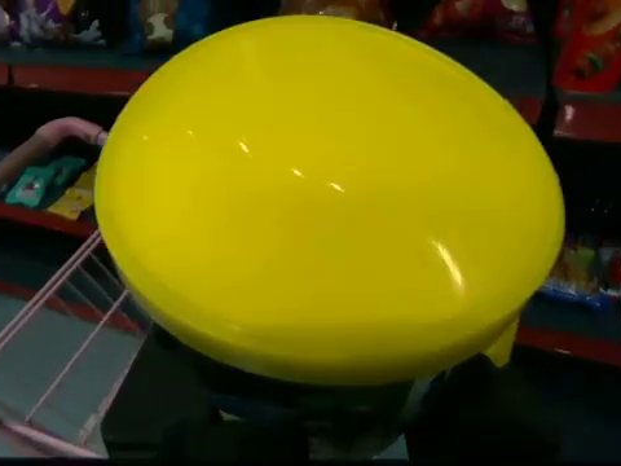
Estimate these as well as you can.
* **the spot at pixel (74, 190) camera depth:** 110.1 centimeters
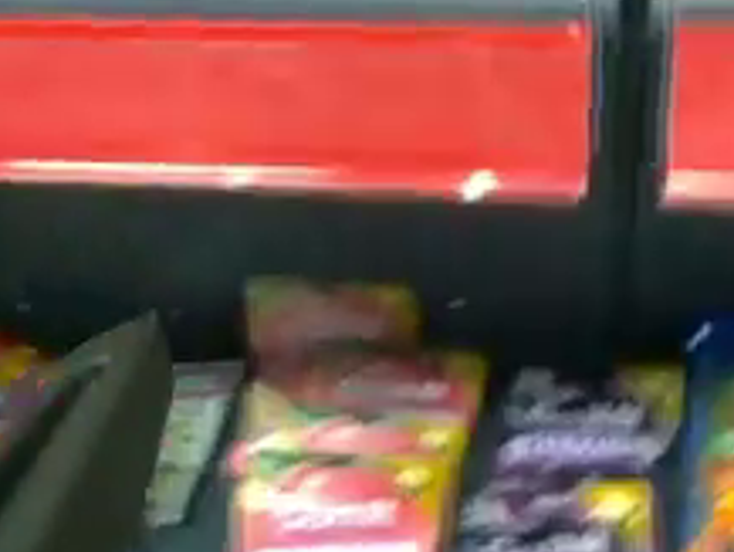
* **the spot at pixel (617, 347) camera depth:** 72.2 centimeters
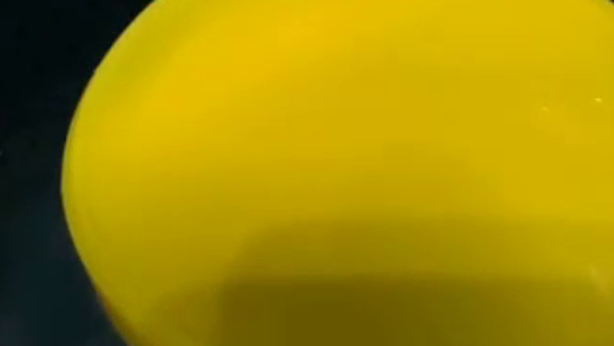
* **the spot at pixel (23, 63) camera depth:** 43.3 centimeters
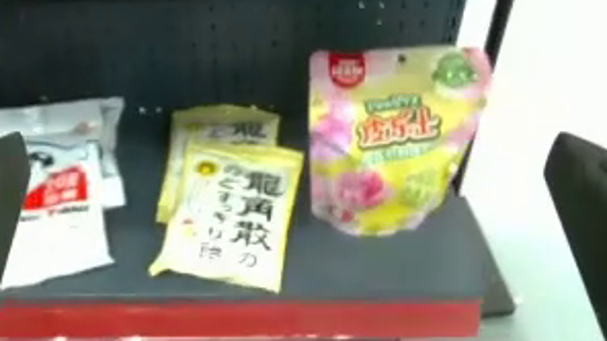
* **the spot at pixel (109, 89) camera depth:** 83.9 centimeters
